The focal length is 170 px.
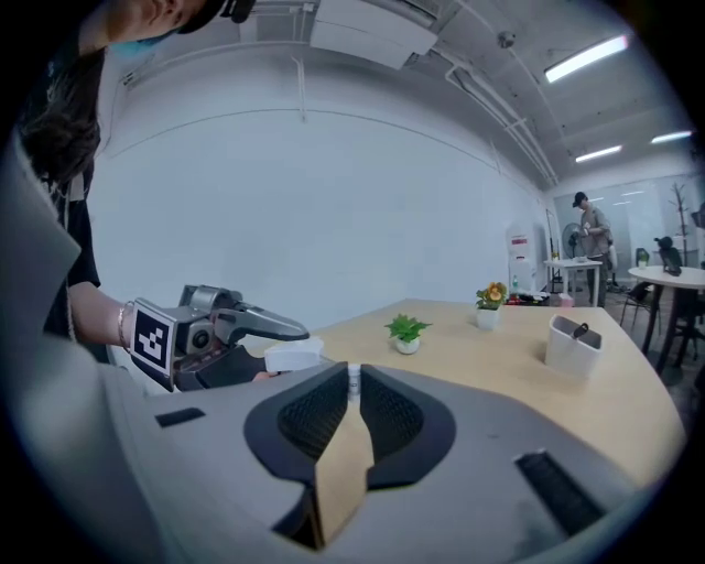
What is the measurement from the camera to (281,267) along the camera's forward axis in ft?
2.867

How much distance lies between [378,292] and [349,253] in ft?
1.020

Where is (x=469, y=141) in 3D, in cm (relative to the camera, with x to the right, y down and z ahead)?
(154.6, -180.7, 154.6)

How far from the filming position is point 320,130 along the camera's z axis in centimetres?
93.4

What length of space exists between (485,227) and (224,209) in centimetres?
233.3

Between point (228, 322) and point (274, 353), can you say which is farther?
point (228, 322)

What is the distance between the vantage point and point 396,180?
1125 mm

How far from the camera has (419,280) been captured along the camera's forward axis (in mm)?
1179

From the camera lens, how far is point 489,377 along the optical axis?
0.246 meters

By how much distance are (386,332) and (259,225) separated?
2.776ft

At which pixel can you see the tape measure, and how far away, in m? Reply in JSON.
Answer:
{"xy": [292, 356], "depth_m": 0.142}

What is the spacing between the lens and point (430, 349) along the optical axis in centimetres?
40.9

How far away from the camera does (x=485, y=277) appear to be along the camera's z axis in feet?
4.908

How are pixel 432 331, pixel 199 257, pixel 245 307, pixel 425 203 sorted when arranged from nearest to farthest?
pixel 245 307
pixel 432 331
pixel 199 257
pixel 425 203

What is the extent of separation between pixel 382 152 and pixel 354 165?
1.005 feet

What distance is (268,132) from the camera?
82.0 cm

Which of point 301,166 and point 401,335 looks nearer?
point 401,335

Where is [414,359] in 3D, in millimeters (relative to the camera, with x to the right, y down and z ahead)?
(155, 206, 378)
